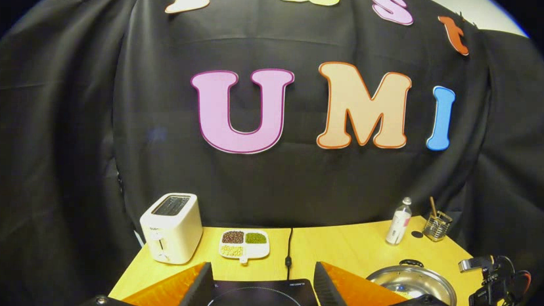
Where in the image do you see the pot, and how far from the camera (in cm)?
(412, 282), 31.5 cm

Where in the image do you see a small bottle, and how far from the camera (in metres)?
(399, 222), 0.537 metres

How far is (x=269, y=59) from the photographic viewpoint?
573mm

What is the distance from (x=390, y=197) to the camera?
2.260 ft

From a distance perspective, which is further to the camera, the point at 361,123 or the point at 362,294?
the point at 361,123

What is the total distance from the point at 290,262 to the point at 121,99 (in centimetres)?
83.3

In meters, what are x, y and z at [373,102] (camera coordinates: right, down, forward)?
(0.311, -0.184, 0.579)

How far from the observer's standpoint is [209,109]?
618 mm

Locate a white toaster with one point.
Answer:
(171, 226)

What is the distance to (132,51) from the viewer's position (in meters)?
0.570

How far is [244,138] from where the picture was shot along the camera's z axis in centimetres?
63.6

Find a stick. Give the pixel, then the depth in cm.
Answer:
(433,205), 59.0 cm

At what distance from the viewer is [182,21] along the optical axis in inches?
21.74

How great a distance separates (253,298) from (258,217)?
0.372 m

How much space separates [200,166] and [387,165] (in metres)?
0.633

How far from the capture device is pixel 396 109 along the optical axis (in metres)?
0.588

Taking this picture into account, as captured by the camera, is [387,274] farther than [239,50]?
No

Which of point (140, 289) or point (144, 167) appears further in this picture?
point (144, 167)

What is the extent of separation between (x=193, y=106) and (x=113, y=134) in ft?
1.150

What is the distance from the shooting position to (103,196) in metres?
0.584

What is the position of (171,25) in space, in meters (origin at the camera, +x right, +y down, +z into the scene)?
(-0.347, -0.531, 0.555)
